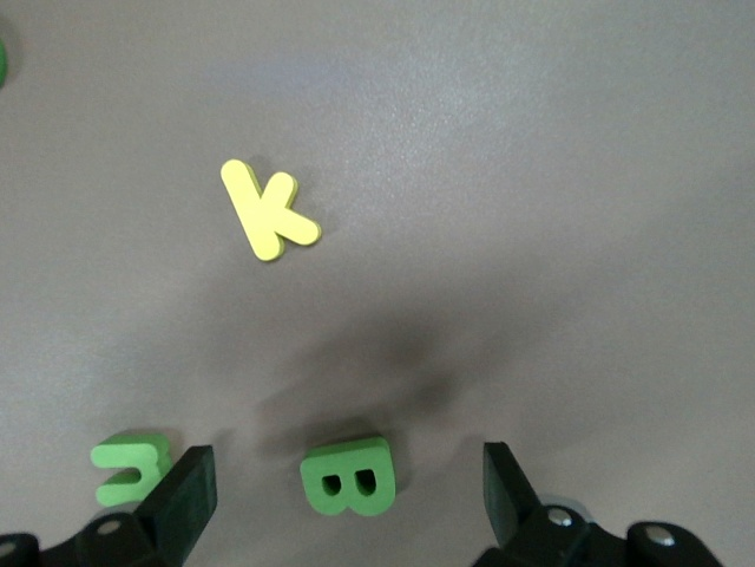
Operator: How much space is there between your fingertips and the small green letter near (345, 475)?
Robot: Approx. 1.0 cm.
